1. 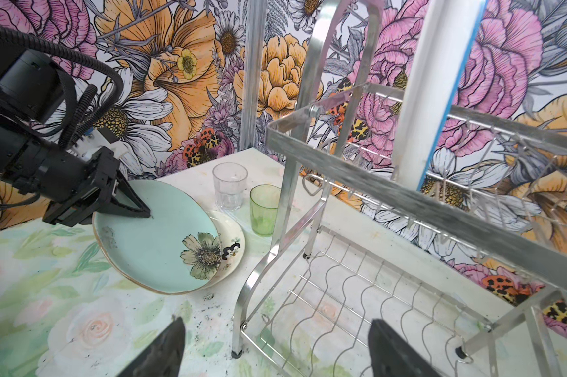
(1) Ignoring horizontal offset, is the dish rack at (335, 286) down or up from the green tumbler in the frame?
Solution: down
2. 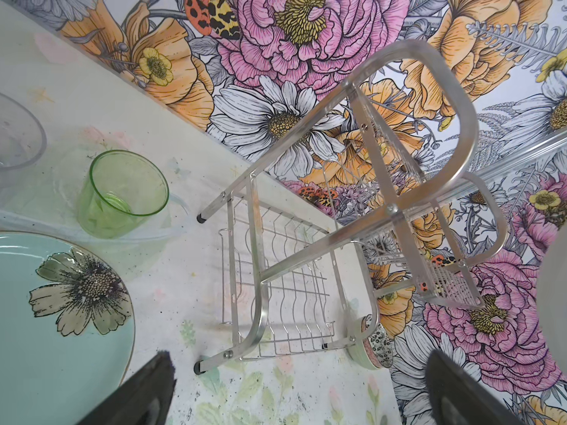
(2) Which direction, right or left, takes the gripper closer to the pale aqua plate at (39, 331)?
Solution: left
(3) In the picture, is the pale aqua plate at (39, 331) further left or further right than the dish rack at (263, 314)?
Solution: left
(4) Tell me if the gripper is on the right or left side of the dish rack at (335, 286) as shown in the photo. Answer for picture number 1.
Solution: left
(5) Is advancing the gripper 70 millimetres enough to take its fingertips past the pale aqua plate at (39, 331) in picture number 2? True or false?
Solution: False
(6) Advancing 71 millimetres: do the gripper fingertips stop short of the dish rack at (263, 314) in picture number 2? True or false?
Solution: True
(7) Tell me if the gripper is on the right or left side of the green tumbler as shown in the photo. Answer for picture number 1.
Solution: right
